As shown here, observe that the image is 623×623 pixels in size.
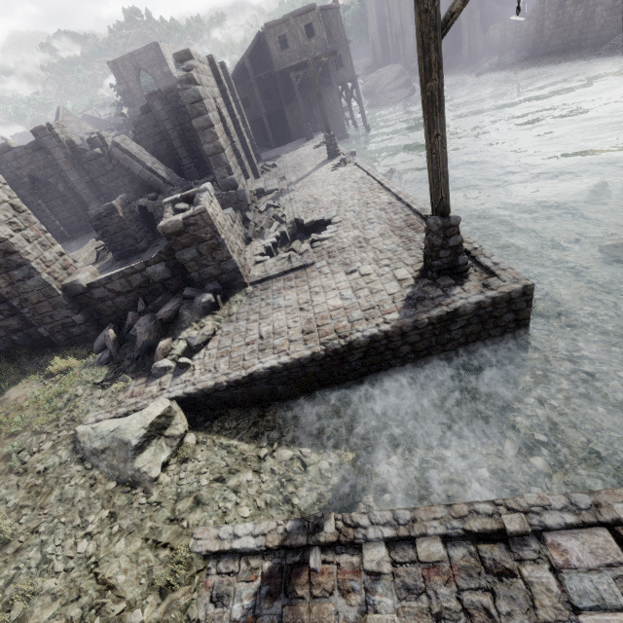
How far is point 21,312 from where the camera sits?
889 centimetres

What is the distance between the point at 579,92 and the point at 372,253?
24398 mm

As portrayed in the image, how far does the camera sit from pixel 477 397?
5.93m

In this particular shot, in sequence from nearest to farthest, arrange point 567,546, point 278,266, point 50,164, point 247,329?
point 567,546 < point 247,329 < point 278,266 < point 50,164

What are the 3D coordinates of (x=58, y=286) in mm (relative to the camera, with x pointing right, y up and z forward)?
(-6817, 670, 8406)

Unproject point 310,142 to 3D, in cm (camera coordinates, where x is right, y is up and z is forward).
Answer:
(-12, 1383, 2552)

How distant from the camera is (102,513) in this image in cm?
474

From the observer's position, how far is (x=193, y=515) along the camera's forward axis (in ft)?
15.6

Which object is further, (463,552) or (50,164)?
(50,164)

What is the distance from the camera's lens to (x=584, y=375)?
5809 millimetres

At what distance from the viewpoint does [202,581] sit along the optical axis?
4137 millimetres

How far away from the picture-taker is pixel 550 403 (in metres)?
5.56

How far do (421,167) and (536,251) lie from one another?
1121 cm

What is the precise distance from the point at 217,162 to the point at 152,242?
452cm

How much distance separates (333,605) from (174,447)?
3.41 metres

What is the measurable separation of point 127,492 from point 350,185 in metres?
12.8

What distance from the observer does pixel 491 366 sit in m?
6.42

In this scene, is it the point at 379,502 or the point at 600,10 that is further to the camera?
the point at 600,10

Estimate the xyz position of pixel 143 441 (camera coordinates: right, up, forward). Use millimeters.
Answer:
(-2849, -2205, 5285)

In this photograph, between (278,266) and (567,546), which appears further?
(278,266)

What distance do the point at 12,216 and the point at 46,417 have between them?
5101 millimetres

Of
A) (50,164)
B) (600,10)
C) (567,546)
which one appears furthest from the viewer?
(600,10)

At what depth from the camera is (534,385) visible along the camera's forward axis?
5887 mm
